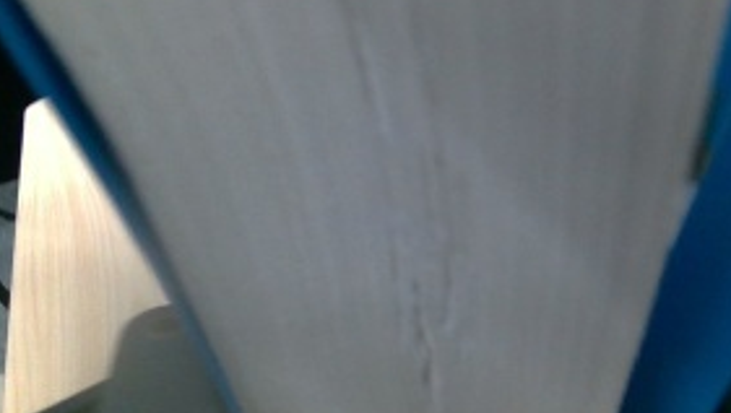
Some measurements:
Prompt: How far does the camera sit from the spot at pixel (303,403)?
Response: Looks like 6.7 centimetres.

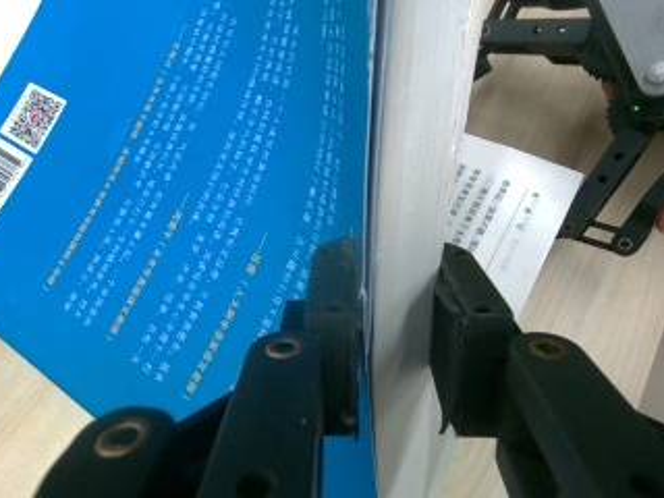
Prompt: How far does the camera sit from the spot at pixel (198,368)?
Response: Looks like 21.3 centimetres.

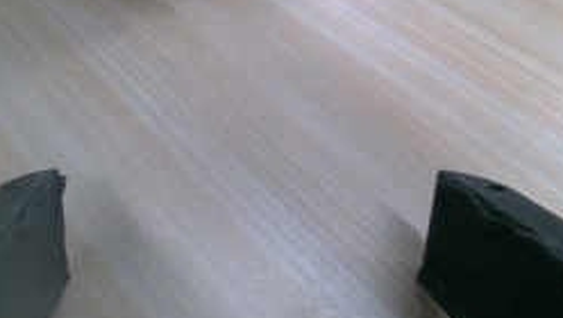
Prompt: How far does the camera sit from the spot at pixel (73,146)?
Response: Looks like 11.5 centimetres.

